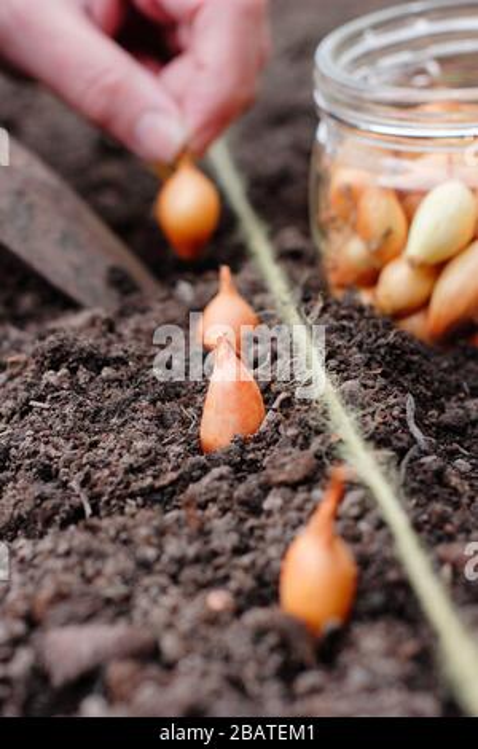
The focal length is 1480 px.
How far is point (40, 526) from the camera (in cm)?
43.4
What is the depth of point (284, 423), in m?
0.45
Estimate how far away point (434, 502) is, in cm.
42.7
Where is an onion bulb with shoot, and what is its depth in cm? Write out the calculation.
Position in the image: (321, 568)
Edges: (313, 633), (336, 467)
Apparent size = sqrt((336 - 313)**2 + (633 - 467)**2) = 168 px
True size ~ 4.4 cm
Depth = focal length * true size / apparent size = 1480 * 4.4 / 168 = 38.8 cm
